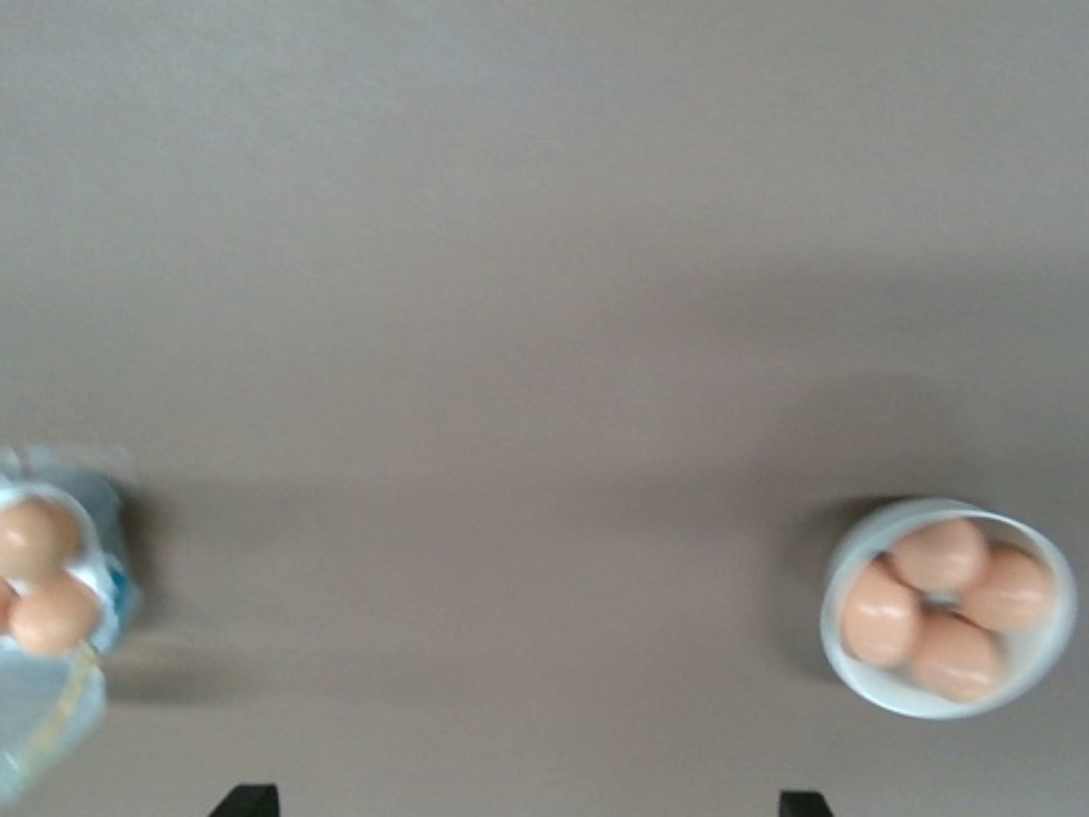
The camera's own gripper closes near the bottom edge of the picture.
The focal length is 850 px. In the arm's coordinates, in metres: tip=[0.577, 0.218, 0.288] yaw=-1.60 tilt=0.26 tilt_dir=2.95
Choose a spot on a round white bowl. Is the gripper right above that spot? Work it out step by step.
Round white bowl: pixel (949, 610)
Spot straight below the gripper: (589, 408)
Gap right in the picture ~ 0.191 m
Gap up in the picture ~ -0.104 m
Picture right, in the arm's axes = (cos(yaw), sin(yaw)) = (cos(-1.60), sin(-1.60)) = (-0.029, -1.000)
Picture up, in the arm's axes = (-sin(yaw), cos(yaw)) = (1.000, -0.029)
Move = gap right * picture right + gap up * picture up = 0.191 * (-0.029, -1.000) + (-0.104) * (1.000, -0.029) = (-0.110, -0.188) m
Goal = tip + move = (0.577, 0.218) + (-0.110, -0.188) = (0.467, 0.030) m
Length of the move = sqrt((-0.110)**2 + (-0.188)**2) = 0.218 m
Lined up (within 0.02 m)? 0.218 >= 0.02, so no
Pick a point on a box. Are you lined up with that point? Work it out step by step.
Box: pixel (3, 574)
Spot straight below the gripper: (589, 408)
Gap right in the picture ~ -0.299 m
Gap up in the picture ~ -0.074 m
Picture right, in the arm's axes = (cos(yaw), sin(yaw)) = (cos(-1.60), sin(-1.60)) = (-0.029, -1.000)
Picture up, in the arm's axes = (-sin(yaw), cos(yaw)) = (1.000, -0.029)
Move = gap right * picture right + gap up * picture up = -0.299 * (-0.029, -1.000) + (-0.074) * (1.000, -0.029) = (-0.065, 0.301) m
Goal = tip + move = (0.577, 0.218) + (-0.065, 0.301) = (0.512, 0.519) m
Length of the move = sqrt((-0.065)**2 + 0.301**2) = 0.308 m
Lined up (within 0.02 m)? 0.308 >= 0.02, so no
